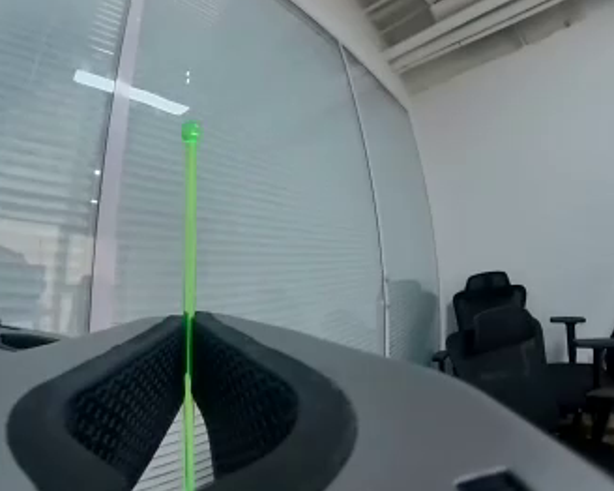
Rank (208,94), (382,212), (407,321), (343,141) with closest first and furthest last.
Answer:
(208,94), (343,141), (382,212), (407,321)

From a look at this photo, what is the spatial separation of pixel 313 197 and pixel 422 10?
2.188 meters

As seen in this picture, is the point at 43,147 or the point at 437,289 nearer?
the point at 43,147

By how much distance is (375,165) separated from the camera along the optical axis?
1333 mm

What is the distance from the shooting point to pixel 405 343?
1435 millimetres

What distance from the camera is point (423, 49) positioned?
75.07 inches

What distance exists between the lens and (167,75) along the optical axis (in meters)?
0.470

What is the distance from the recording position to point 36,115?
0.871 feet

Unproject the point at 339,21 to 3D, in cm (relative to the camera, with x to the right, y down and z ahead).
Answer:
(28.4, -123.3, 137.8)

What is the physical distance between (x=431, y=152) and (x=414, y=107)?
41.5cm

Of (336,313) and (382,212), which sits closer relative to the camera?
(336,313)

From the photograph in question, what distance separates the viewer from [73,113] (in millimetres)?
316

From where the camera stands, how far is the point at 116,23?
1.198ft

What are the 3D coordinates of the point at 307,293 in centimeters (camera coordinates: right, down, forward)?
(0.4, 12.7, 80.3)

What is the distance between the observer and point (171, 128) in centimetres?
47.6

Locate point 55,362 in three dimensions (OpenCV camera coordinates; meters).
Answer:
(-0.063, 0.037, 0.057)

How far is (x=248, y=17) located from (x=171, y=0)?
0.315 meters

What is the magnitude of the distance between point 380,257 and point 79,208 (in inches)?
43.70

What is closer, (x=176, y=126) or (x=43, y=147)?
(x=43, y=147)

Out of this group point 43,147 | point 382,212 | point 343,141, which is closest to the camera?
point 43,147

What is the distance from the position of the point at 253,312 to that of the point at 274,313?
2.74 inches

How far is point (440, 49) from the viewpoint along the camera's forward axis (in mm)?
1888

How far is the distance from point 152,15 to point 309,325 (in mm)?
880
